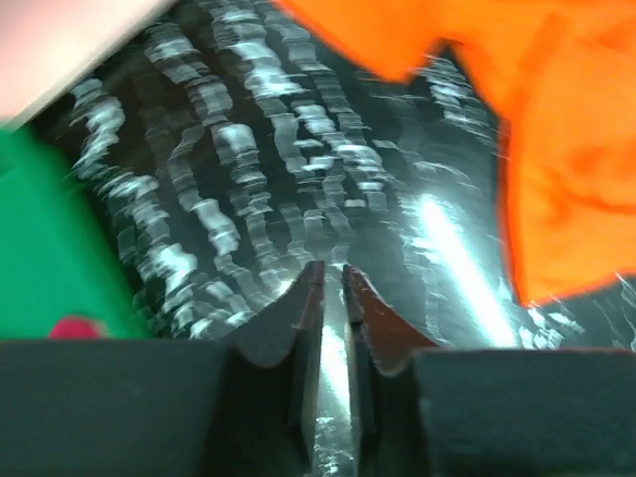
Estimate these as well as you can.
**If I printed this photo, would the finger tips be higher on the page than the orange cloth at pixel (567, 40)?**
no

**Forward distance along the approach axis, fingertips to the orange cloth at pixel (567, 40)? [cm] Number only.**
27.5

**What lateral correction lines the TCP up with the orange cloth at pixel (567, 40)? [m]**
right 0.200

